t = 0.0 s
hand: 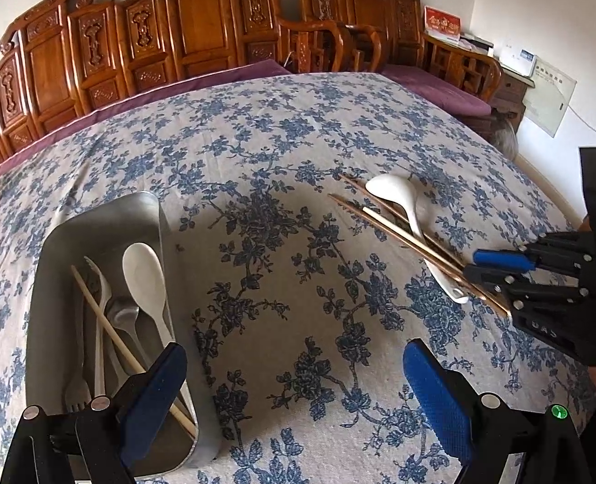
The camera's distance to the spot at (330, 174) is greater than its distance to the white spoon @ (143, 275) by 11.8 cm.
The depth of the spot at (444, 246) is 25.1 cm.
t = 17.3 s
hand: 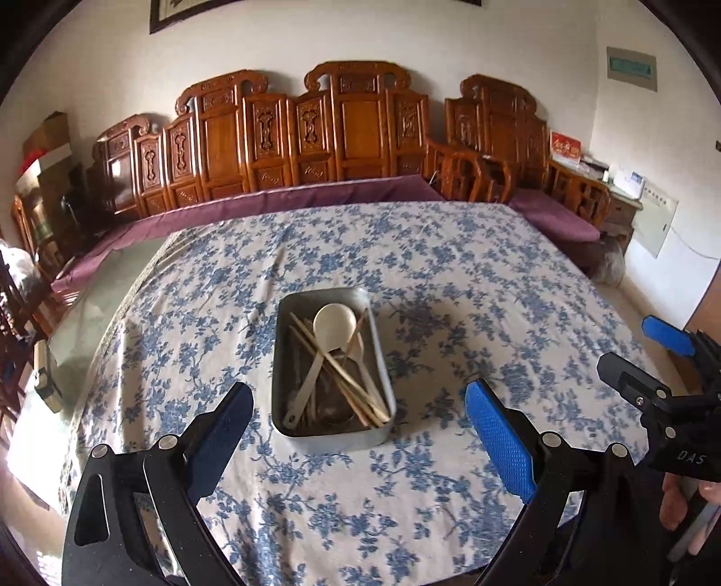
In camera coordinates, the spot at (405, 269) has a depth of 51.2 cm.
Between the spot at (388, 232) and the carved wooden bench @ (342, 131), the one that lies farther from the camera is the carved wooden bench @ (342, 131).
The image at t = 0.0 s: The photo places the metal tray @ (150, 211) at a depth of 21.8 cm.
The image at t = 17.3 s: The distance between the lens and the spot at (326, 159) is 122.2 cm.
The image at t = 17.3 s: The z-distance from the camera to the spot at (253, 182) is 122.7 cm.
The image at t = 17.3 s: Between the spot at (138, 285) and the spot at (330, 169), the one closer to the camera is the spot at (138, 285).
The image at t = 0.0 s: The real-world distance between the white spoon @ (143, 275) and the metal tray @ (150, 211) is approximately 5.7 cm.
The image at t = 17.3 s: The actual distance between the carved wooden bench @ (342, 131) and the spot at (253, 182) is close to 51.7 cm.
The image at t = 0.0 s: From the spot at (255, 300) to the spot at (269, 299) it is 1.1 cm.
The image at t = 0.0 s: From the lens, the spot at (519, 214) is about 29.6 cm away.
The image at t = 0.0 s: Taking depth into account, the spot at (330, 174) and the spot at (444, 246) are 14.8 cm apart.
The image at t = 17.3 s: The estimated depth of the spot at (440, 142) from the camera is 126.4 cm.
